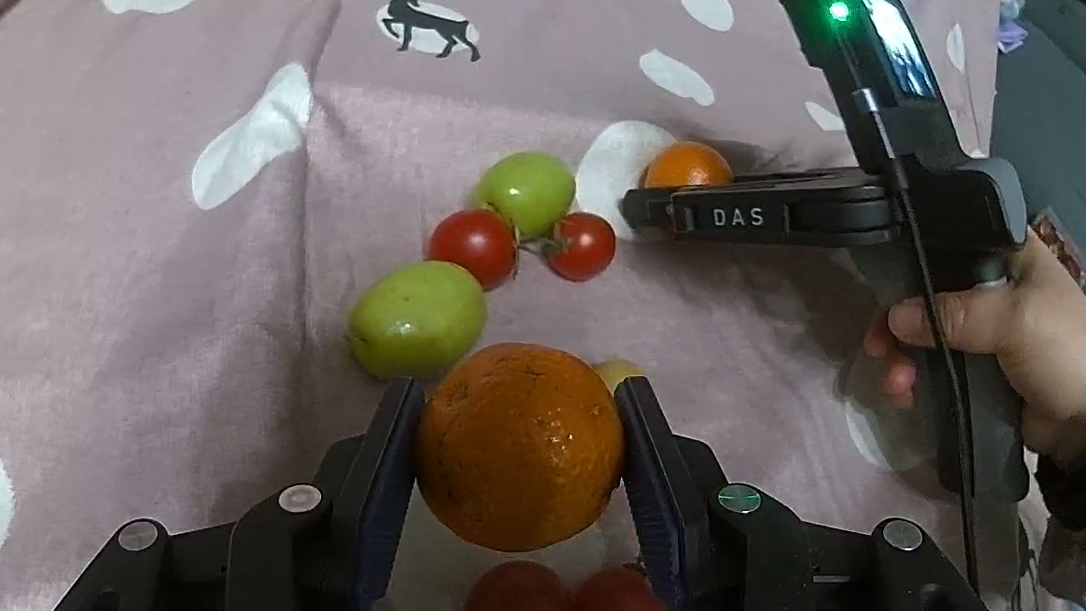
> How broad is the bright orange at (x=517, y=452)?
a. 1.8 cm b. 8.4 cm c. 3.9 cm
c.
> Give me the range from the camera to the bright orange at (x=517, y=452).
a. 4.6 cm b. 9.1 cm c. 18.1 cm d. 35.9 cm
b.
